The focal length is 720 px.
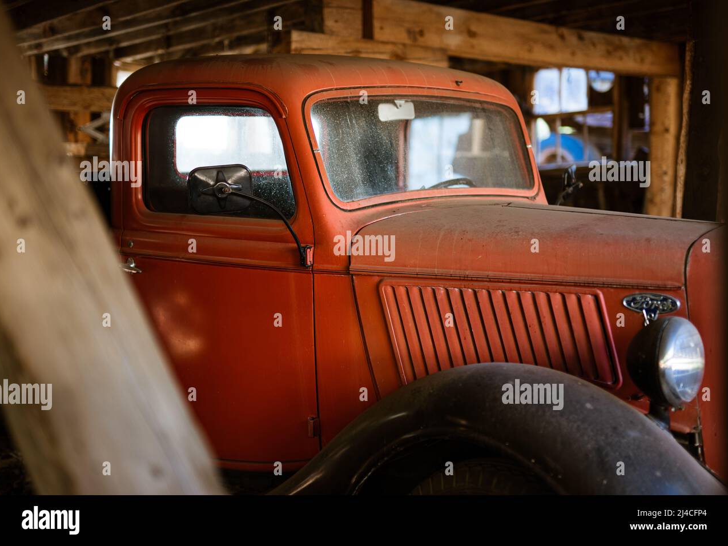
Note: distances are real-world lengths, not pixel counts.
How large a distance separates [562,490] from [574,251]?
0.82m

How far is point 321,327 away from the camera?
248cm

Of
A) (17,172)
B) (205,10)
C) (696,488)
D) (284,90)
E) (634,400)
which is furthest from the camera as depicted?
(205,10)

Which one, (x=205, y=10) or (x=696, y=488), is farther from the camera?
(x=205, y=10)

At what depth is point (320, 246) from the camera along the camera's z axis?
8.12 ft

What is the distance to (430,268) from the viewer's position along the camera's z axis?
2.35 meters

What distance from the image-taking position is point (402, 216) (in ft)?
8.40

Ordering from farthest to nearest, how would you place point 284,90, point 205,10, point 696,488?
point 205,10 → point 284,90 → point 696,488

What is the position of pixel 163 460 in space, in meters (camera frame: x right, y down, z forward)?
(-0.36, 0.33, 1.29)

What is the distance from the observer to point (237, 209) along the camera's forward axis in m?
2.46

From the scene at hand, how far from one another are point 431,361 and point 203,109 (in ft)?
4.16

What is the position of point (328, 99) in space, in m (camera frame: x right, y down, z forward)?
(-0.13, -0.63, 2.59)

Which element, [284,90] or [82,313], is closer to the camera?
[82,313]

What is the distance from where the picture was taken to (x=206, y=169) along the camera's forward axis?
238cm

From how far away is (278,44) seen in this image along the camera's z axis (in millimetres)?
4899

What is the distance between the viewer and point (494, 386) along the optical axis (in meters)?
1.85

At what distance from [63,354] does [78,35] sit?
26.2ft

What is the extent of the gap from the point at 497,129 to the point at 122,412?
2321mm

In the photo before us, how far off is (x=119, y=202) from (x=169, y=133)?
1.16 feet

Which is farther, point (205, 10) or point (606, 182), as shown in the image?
point (606, 182)

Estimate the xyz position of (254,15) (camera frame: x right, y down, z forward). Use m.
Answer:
(-1.10, -2.60, 7.30)

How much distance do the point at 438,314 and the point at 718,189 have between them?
3.24 meters

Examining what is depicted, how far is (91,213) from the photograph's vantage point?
1271 mm
